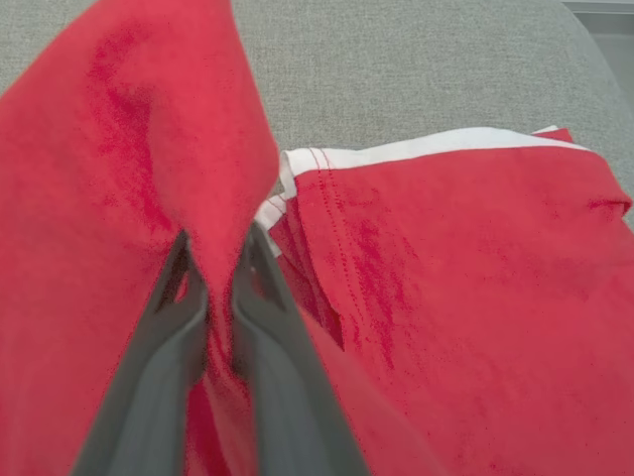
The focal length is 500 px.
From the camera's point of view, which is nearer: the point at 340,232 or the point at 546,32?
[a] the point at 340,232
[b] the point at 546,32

a

